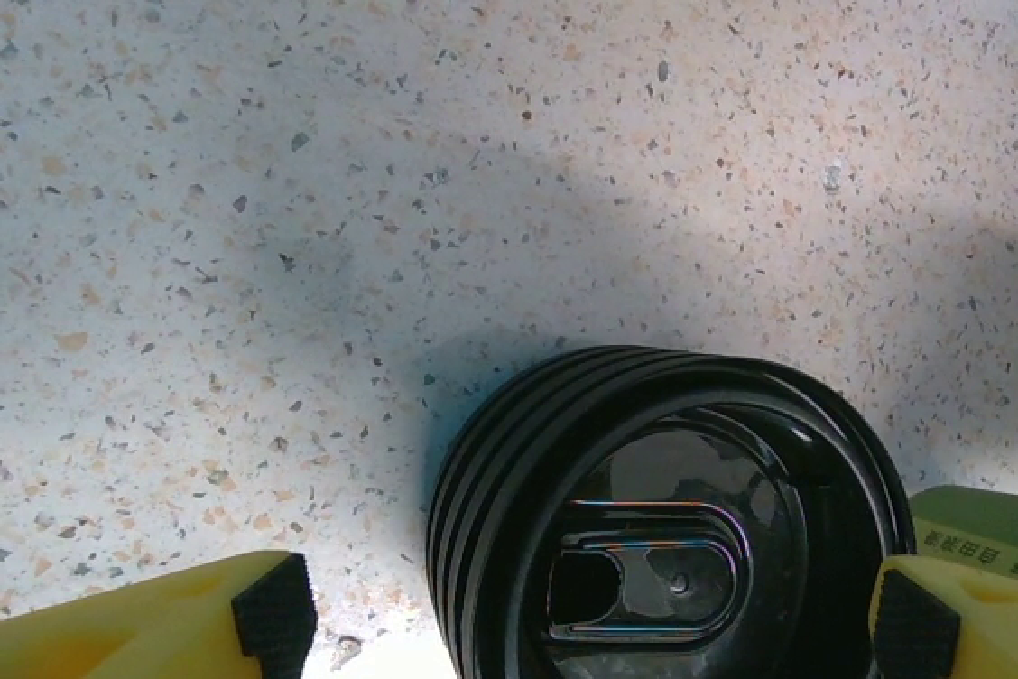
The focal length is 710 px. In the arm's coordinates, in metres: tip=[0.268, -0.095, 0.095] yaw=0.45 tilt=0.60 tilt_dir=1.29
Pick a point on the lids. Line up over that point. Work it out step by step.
Lids: at (668, 567)
Going straight down, the gripper lands at: (524, 533)
Error right in the image ≈ 0.033 m
Error up in the image ≈ -0.014 m
Image right, in the arm's axes = (cos(yaw), sin(yaw)) = (cos(0.45), sin(0.45)) = (0.900, 0.435)
Image up, in the arm's axes = (-sin(yaw), cos(yaw)) = (-0.435, 0.900)
Move = error right · image right + error up · image up = 0.033 · (0.900, 0.435) + (-0.014) · (-0.435, 0.900) = (0.036, 0.002) m
Goal = tip + move = (0.268, -0.095) + (0.036, 0.002) = (0.304, -0.093) m
Distance to move = √(0.036² + 0.002²) = 0.036 m
Lined up already (within 0.02 m)? 0.036 ≥ 0.02, so no
